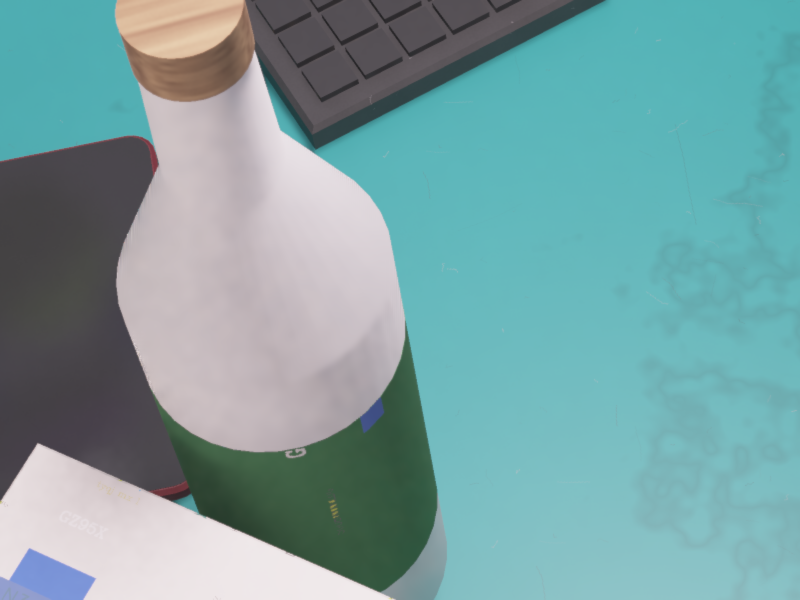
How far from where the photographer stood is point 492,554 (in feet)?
2.607

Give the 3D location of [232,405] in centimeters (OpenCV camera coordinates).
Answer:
(-4.5, 2.8, 63.1)

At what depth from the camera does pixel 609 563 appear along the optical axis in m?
0.789

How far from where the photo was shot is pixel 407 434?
2.276 feet

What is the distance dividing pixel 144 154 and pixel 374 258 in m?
0.273

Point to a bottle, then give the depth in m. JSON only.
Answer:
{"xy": [272, 316], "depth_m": 0.609}

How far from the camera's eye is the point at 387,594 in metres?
0.752

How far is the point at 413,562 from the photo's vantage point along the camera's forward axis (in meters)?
0.751

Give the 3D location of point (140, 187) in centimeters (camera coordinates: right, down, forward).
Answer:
(-9.7, -4.2, 87.6)

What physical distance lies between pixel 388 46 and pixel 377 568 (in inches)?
9.31

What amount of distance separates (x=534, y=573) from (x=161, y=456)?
0.446 ft

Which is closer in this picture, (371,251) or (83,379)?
(371,251)

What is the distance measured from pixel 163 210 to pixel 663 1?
1.179 feet

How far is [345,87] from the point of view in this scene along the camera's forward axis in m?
0.881

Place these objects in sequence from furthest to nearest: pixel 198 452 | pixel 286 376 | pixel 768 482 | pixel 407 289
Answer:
pixel 407 289 → pixel 768 482 → pixel 198 452 → pixel 286 376

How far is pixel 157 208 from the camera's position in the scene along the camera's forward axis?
1.979 feet

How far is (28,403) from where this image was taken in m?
0.833

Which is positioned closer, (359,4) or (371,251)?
(371,251)
